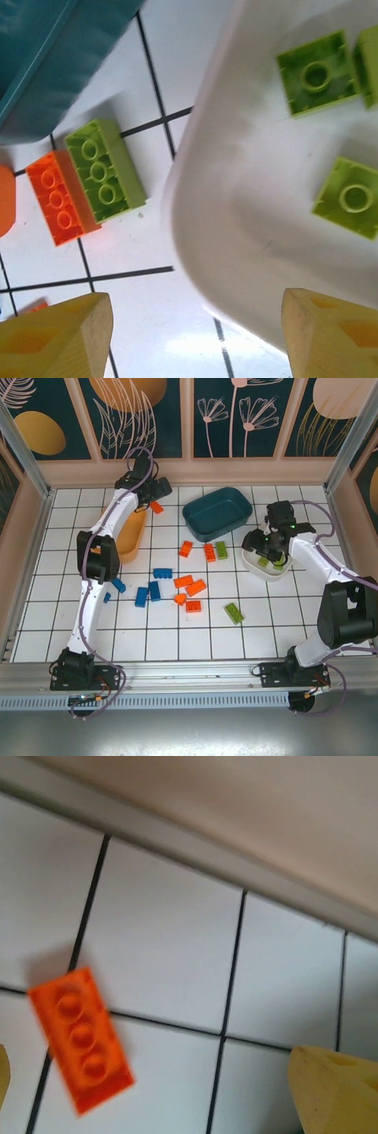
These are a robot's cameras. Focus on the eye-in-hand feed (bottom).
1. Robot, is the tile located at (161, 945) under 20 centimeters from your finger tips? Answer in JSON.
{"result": true}
